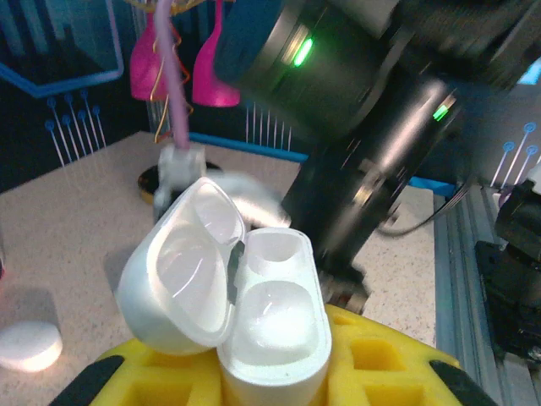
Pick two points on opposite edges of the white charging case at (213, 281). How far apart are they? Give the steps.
Physical span ≈ 3.8 cm
Edge pixels: (145, 239), (330, 353)
Apparent span = √((330 − 145)² + (353 − 239)²) = 217 px
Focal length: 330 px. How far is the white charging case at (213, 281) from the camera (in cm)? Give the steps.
Depth = focal length × physical span / apparent span = 330 × 3.8 / 217 = 5.8 cm
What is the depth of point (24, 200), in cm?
55.2
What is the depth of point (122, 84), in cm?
76.0
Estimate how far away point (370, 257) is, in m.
0.457
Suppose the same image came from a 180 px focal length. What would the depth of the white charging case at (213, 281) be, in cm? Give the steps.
Depth = focal length × physical span / apparent span = 180 × 3.8 / 217 = 3.2 cm
